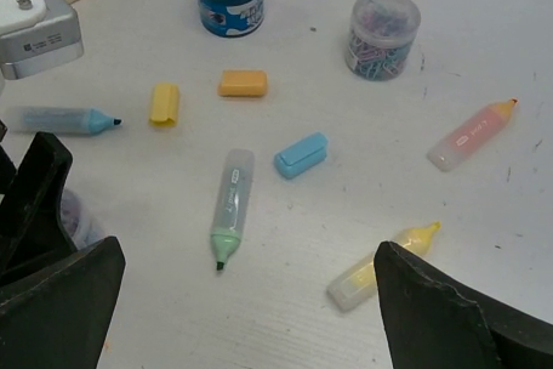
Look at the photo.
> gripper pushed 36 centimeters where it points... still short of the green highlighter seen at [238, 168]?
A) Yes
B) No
B)
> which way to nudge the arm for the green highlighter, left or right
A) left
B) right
A)
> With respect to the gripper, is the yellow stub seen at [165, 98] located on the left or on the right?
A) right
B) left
B)
